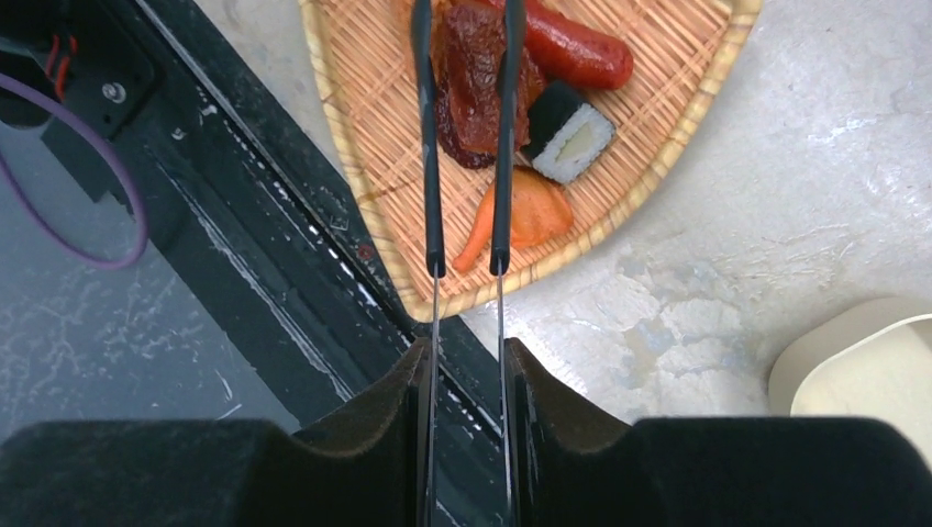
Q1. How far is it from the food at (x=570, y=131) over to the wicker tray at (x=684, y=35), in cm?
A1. 7.2 centimeters

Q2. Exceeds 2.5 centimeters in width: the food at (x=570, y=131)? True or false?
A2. true

